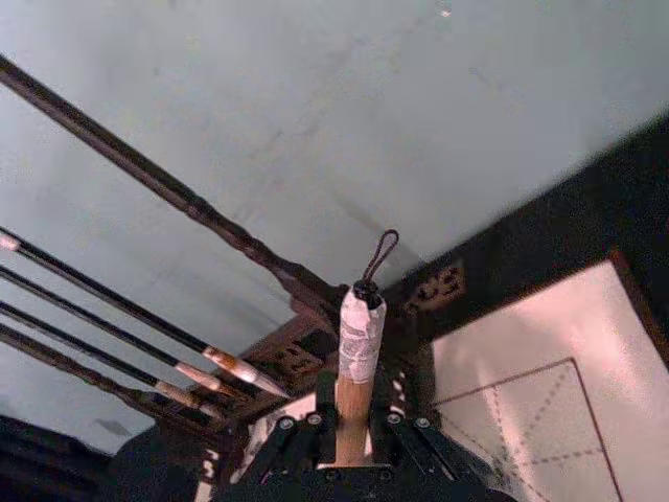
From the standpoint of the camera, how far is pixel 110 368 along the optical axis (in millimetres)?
646

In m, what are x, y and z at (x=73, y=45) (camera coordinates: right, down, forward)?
(-0.188, -0.150, 0.296)

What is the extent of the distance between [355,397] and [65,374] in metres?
0.71

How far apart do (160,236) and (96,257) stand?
98 mm

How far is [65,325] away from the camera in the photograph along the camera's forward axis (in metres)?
0.57

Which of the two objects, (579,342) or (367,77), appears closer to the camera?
(579,342)

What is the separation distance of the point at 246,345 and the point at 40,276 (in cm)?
26.7

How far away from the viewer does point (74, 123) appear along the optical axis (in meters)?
0.20

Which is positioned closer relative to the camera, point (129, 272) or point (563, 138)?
point (563, 138)

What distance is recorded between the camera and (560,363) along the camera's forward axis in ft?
0.76

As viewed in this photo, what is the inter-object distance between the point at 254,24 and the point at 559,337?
0.908 ft

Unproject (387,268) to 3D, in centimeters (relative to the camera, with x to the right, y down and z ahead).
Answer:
(5.5, 1.7, 41.6)

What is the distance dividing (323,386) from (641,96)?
0.29m

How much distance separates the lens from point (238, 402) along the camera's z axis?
37.3 cm

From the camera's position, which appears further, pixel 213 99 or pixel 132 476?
pixel 132 476

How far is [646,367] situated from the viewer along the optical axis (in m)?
0.20

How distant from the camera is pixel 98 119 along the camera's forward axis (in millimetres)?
337

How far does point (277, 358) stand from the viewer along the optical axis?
0.32 m

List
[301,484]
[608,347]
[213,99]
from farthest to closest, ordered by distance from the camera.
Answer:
[213,99] → [608,347] → [301,484]

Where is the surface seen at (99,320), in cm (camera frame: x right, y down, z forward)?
(-17.1, 5.1, 30.1)

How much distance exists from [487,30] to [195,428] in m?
0.42

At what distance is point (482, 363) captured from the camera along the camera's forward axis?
275 mm

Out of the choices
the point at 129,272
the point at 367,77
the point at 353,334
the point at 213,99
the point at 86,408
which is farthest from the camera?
the point at 86,408
